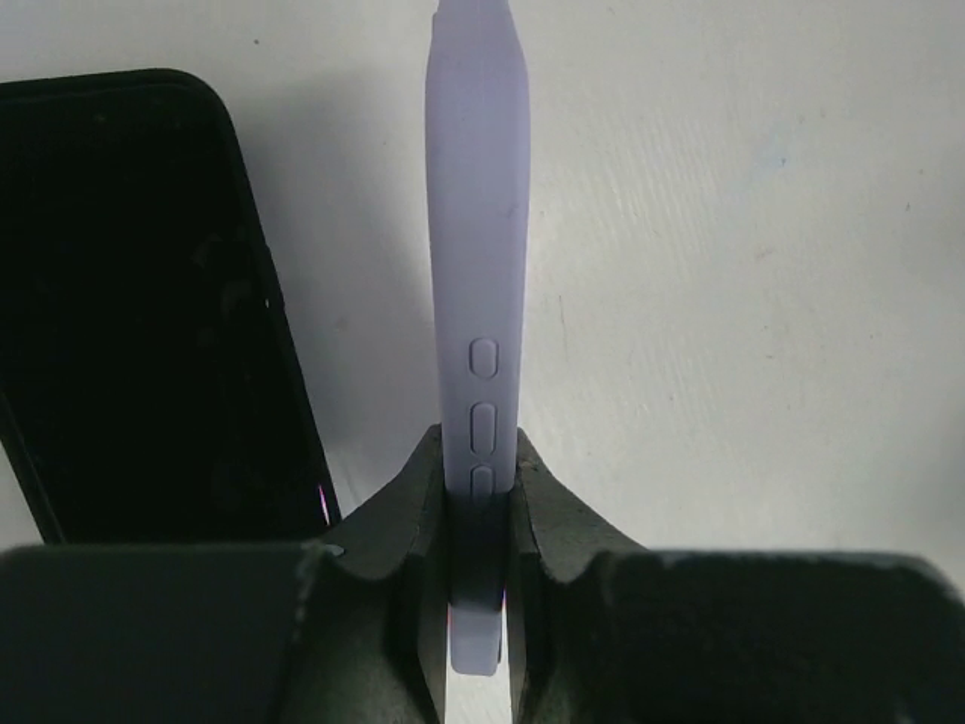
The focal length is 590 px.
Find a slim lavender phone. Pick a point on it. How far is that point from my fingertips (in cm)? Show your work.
Where the fingertips would meet: pixel (479, 440), depth ~ 14.9 cm
Slim lavender phone: pixel (480, 227), depth ~ 7.2 cm
Ahead = object depth - fingertip depth = 7.2 - 14.9 = -7.7 cm
Right of the fingertips ~ 0.1 cm
Down from the fingertips ~ -3.5 cm
Distance = sqrt(ahead**2 + right**2 + down**2) = sqrt((-7.7)**2 + 0.1**2 + (-3.5)**2) = 8.5 cm
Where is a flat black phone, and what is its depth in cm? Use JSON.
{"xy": [143, 302], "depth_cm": 15.5}
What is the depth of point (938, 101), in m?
0.268
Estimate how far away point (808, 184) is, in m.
0.247
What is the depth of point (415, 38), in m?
0.180
